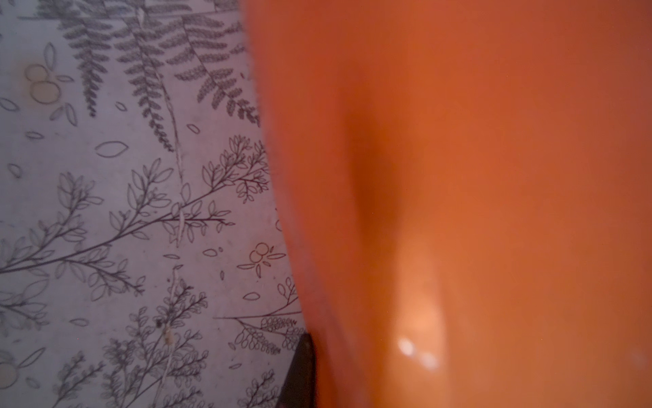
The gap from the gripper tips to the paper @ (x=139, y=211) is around 9 cm.
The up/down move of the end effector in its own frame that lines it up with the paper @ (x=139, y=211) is 5 cm up.
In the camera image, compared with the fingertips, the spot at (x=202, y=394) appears lower.
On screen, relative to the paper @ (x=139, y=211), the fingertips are lower.
